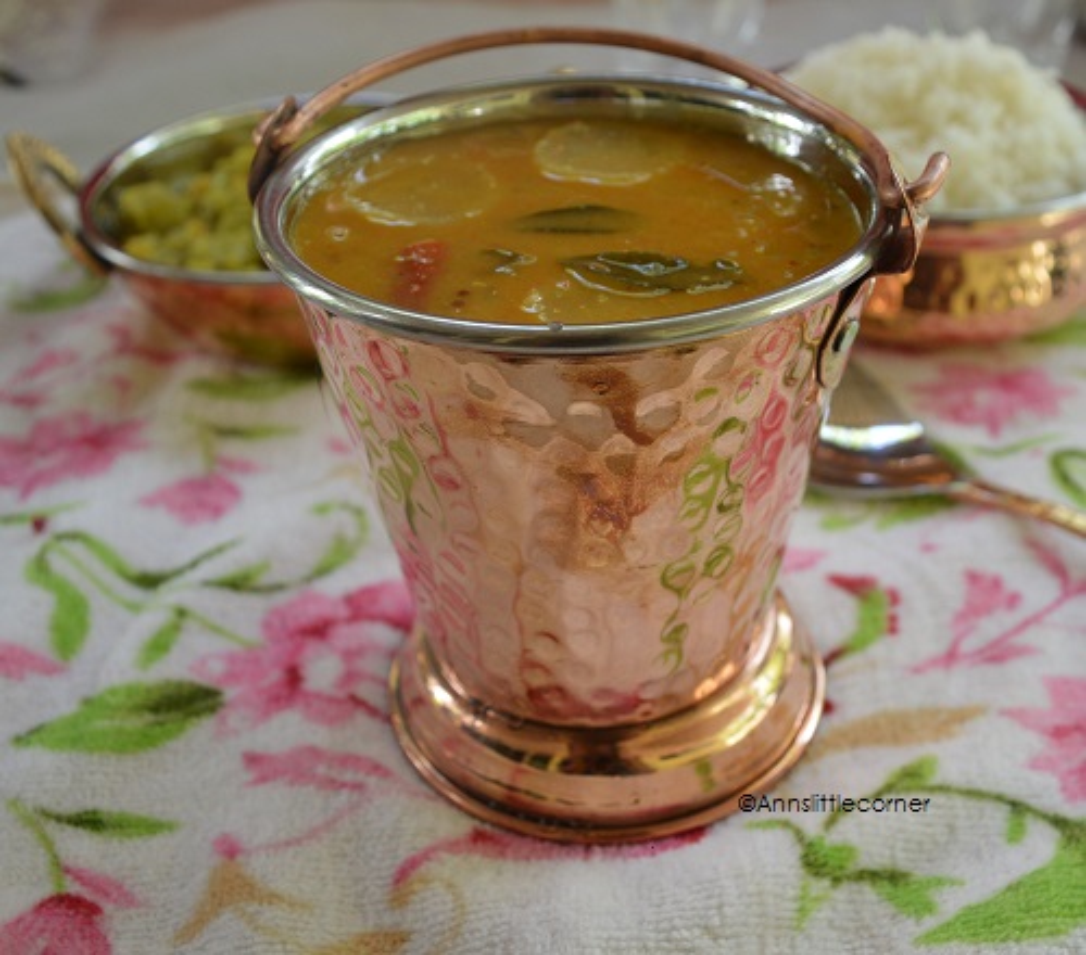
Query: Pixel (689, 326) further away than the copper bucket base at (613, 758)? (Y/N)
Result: N
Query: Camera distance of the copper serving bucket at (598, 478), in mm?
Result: 310 millimeters
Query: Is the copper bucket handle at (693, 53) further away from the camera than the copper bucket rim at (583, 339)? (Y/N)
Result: Y
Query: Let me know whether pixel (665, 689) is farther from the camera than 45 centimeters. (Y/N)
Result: N
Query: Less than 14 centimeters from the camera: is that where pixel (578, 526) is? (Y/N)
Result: N
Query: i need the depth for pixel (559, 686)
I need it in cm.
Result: 35.1 centimeters
